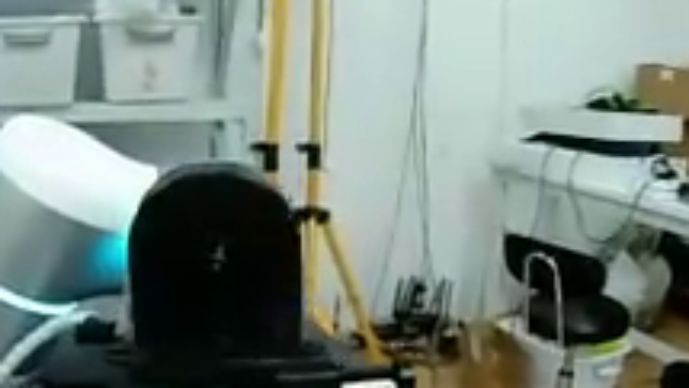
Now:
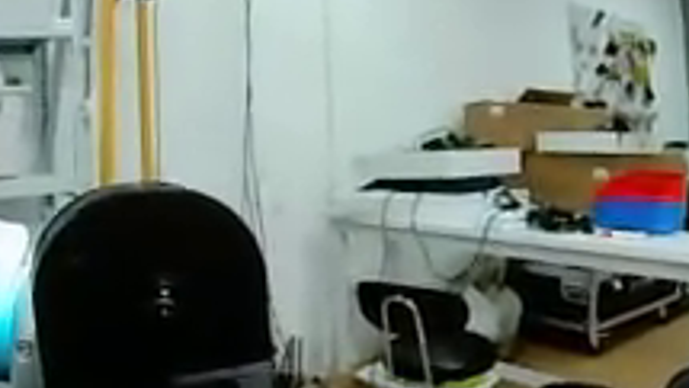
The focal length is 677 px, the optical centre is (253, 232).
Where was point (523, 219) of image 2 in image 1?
[675, 191]
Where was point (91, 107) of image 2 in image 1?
[263, 39]
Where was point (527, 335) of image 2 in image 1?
[672, 307]
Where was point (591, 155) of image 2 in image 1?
out of view
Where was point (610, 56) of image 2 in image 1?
out of view
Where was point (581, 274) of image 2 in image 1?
out of view
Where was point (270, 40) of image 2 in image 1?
out of view
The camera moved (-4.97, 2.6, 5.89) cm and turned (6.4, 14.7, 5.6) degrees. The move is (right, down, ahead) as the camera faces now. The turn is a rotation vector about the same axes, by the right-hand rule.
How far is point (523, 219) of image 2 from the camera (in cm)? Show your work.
In image 1: (675, 191)
Lens distortion: too large to triangulate
Estimated depth ≈ 191.7 cm
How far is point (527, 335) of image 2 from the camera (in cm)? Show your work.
In image 1: (672, 307)
Lens distortion: too large to triangulate
Estimated depth ≈ 314.9 cm
